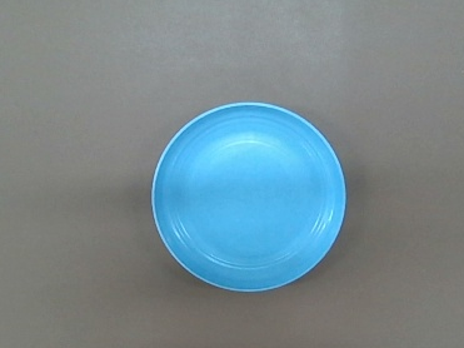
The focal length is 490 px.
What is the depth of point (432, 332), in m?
0.557
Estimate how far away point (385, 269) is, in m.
0.537
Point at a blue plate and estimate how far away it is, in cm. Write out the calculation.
Pixel: (249, 198)
Opposite edges: (181, 265), (316, 129)
Span in the image = √((316 - 181)² + (265 - 129)²) = 192 px
Actual span ≈ 19.6 cm
Distance from the camera = focal length × actual span / span in the image = 490 × 19.6 / 192 = 50.0 cm
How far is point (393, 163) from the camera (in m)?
0.507
